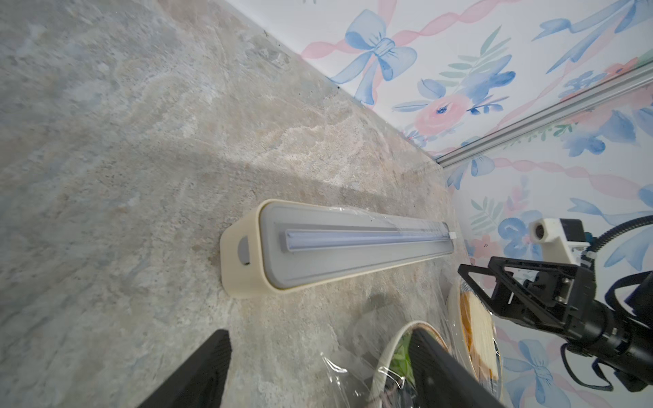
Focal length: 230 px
Question: How much more must the gripper move forward for its fingers to be level with the round ceramic plate at [395, 369]? In centimetres, please. Reply in plain English.
Answer: I'd say 6.5 cm.

Question: How far do the fingertips need to slide left or right to match up with the round ceramic plate at [395, 369]? In centimetres, please. Reply in plain English.
Answer: 7.0 cm to the right, more or less.

